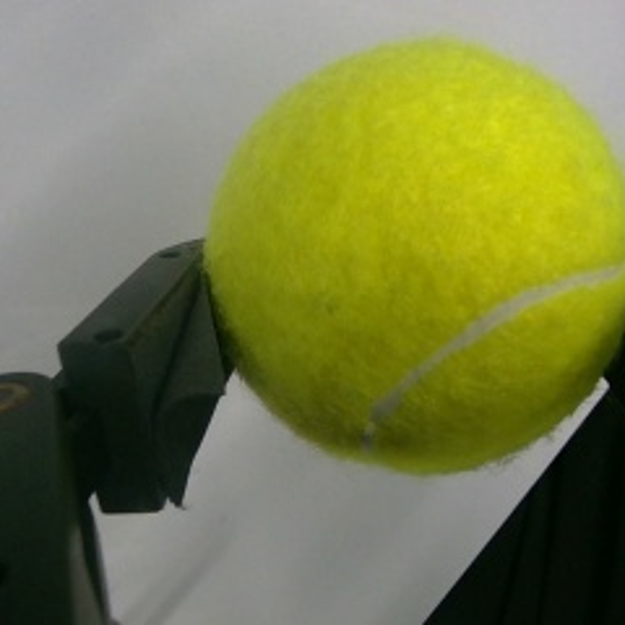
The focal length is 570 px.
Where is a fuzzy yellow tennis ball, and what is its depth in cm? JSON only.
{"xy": [420, 253], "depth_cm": 5.8}
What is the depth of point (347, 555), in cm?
21.9
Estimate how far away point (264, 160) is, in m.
0.066
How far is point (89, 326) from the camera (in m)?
0.075
